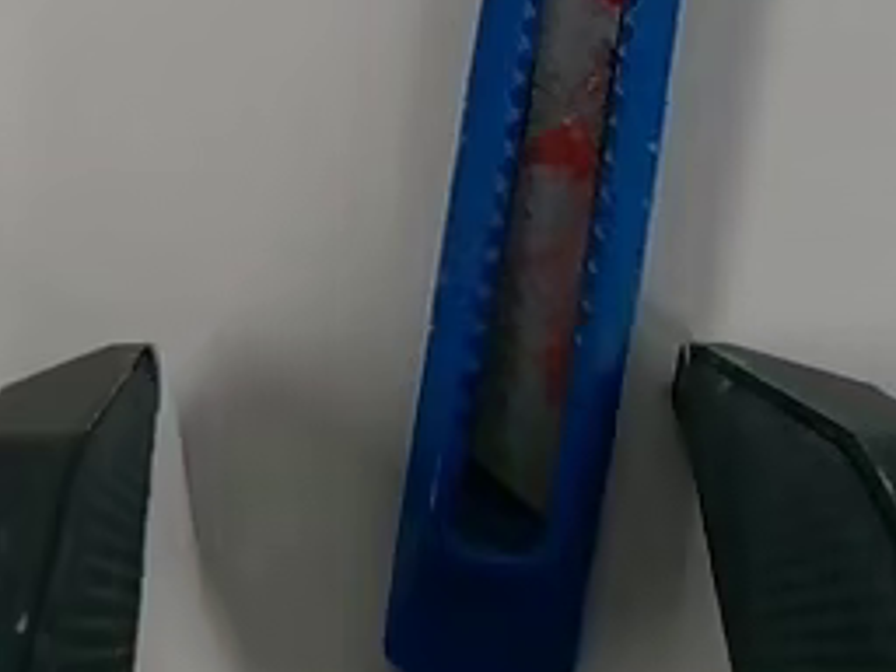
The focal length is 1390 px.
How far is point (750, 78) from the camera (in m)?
0.11
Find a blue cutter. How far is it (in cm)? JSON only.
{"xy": [551, 208], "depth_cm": 10.3}
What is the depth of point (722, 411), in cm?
9.9
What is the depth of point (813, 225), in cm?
10.3
